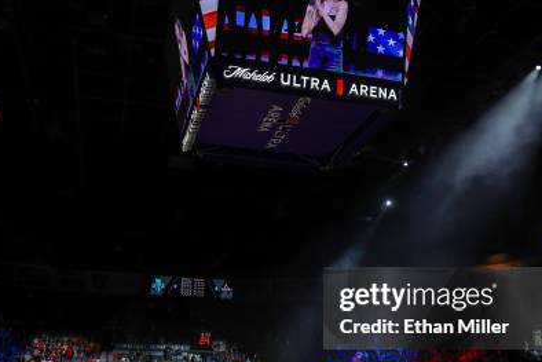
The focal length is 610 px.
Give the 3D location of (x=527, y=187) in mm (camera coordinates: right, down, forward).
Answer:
(6628, 188, 16148)

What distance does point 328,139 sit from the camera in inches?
292

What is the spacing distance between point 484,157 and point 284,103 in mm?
10052

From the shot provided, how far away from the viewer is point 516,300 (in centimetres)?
1861

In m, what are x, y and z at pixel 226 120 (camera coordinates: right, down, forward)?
(-0.51, -0.68, 6.96)

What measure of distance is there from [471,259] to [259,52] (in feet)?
53.3

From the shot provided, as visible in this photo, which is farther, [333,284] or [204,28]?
[333,284]

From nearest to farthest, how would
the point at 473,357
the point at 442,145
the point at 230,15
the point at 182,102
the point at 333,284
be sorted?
the point at 230,15
the point at 182,102
the point at 442,145
the point at 473,357
the point at 333,284

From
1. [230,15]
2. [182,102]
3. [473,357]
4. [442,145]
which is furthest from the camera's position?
[473,357]

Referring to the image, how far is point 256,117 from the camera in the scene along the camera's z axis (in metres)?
6.85

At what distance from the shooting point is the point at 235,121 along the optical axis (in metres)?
6.99

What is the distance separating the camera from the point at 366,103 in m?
6.13

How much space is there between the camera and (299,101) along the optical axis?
638 cm

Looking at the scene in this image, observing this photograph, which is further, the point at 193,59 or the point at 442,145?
the point at 442,145

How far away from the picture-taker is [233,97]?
20.7 ft

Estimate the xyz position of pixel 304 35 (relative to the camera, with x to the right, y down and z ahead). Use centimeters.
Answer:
(31, -136, 584)

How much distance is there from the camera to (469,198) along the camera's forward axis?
1781cm

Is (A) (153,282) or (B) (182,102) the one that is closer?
(B) (182,102)

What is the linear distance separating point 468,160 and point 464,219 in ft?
12.9

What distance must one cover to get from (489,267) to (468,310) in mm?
1733

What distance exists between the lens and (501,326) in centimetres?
1885

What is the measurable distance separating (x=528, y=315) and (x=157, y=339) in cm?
1501

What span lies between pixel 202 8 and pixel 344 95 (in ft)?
5.13
